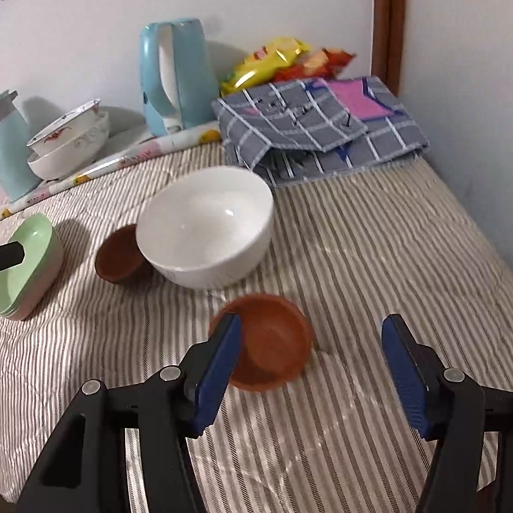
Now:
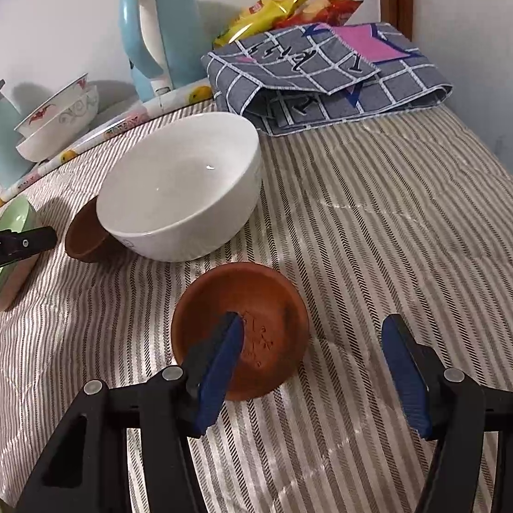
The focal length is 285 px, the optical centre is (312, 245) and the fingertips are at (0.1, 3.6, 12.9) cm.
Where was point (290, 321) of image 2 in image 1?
[296, 337]
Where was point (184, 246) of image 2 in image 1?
[211, 279]
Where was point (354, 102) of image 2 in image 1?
[345, 158]
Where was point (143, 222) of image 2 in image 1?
[177, 257]
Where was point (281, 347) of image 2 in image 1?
[288, 355]
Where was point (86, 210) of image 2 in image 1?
[115, 237]
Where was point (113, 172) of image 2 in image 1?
[147, 209]
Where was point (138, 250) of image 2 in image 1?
[171, 278]
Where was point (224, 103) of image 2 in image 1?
[233, 152]
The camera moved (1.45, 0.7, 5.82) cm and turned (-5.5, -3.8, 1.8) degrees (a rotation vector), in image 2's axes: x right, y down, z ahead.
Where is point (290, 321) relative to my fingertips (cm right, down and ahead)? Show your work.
Same point in image 1: (296, 337)
Lens distortion: small
Without the rotation = (296, 337) rotated by (5.5, 3.8, -1.8) degrees = (317, 308)
Shift in x = 317 − 290 = 27 px
Pixels from centre = 317 − 312 = 5 px
Depth = (focal length × move right − pixels from centre × move ahead) ÷ shift = (285 × 1.45 − 5 × 5.82) ÷ 27 = (413.25 − 29.1) ÷ 27 = 384.15 ÷ 27 = 14.2 cm
Right of the camera = (x − centre x) × depth ÷ focal length = (290 − 312) × 14.2 ÷ 285 = -1.1 cm
Down from the camera = (y − centre y) × depth ÷ focal length = (321 − 245) × 14.2 ÷ 285 = 3.8 cm
From the fingertips = (right, down, depth) − fingertips = (-1.1, 3.8, 14.2) − (0.1, 3.6, 12.9) = (-1.2, 0.2, 1.3) cm
Between the fingers? maybe
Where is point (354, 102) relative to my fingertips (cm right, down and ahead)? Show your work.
Same point in image 1: (345, 158)
Lens distortion: too large to triangulate
Depth by eye ≈ 27.8 cm
Right of the camera ≈ 4.6 cm
Down from the camera ≈ -15.5 cm
From the fingertips = (right, down, depth) − fingertips = (4.6, -15.5, 27.8) − (0.1, 3.6, 12.9) = (4.5, -19.1, 14.9) cm
Between the fingers? no
